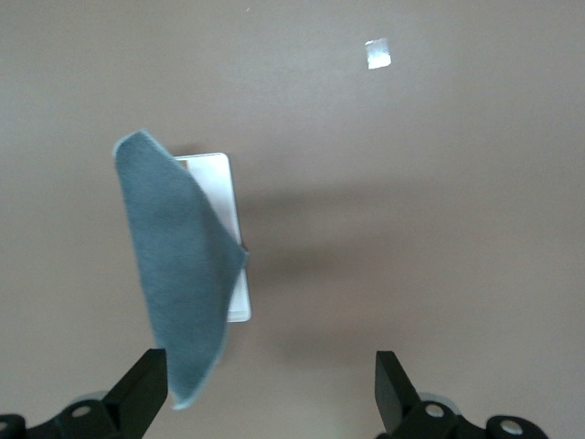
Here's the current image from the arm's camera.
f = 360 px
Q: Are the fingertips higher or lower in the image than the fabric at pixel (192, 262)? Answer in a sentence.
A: The fingertips are lower in the image.
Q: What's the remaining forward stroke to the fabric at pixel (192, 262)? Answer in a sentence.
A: Along the tool axis, the fabric at pixel (192, 262) sits beyond the tool tip by 8.2 inches.
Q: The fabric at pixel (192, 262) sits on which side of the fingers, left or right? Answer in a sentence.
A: The fabric at pixel (192, 262) is positioned to the gripper's left.
